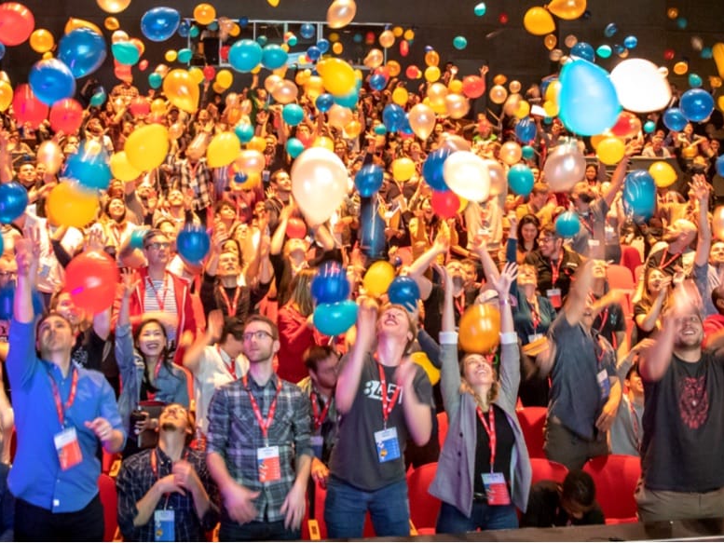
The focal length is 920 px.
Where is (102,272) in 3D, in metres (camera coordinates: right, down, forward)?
(-1.03, 0.00, 3.65)

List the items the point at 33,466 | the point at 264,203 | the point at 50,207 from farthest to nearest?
the point at 264,203, the point at 50,207, the point at 33,466

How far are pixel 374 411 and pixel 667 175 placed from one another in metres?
3.75

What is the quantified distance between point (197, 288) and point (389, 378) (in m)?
2.47

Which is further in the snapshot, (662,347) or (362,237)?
(362,237)

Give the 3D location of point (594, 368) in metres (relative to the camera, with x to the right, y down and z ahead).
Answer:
(0.96, 0.40, 3.84)

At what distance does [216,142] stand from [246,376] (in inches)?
104

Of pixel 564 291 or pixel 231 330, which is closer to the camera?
pixel 231 330

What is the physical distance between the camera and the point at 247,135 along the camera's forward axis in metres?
6.87

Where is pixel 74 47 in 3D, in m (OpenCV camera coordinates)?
(-1.39, -1.08, 4.44)

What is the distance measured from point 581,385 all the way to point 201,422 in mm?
1563

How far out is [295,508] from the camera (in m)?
2.90

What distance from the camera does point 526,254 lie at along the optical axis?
562cm

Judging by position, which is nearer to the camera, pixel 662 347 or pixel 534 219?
pixel 662 347

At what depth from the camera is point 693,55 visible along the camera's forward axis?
47.1 ft

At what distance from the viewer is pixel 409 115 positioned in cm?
641

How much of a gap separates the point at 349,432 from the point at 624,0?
13142 millimetres

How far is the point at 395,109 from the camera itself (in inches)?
280

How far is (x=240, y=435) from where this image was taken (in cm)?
297

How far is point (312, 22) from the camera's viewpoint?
14.8 meters

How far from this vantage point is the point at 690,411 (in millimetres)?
3158

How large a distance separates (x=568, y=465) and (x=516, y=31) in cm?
1237

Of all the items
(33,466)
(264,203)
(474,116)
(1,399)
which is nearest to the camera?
(33,466)
